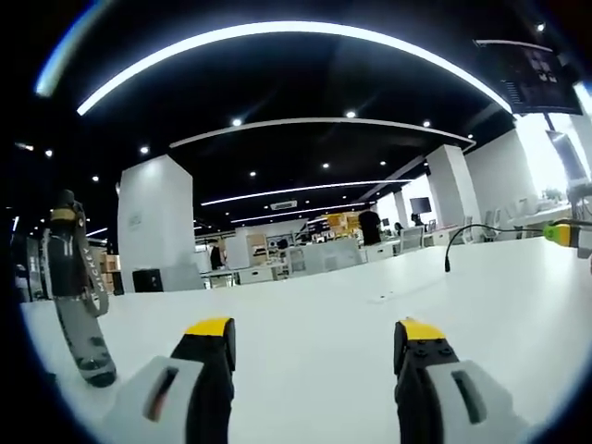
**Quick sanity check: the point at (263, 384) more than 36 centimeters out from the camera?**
no

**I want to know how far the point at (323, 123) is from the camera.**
~299 centimeters

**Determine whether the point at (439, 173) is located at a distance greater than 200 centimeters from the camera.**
yes

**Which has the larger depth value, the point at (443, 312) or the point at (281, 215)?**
the point at (281, 215)

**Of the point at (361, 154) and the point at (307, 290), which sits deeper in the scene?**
the point at (361, 154)

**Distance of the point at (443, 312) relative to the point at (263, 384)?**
~28 centimeters

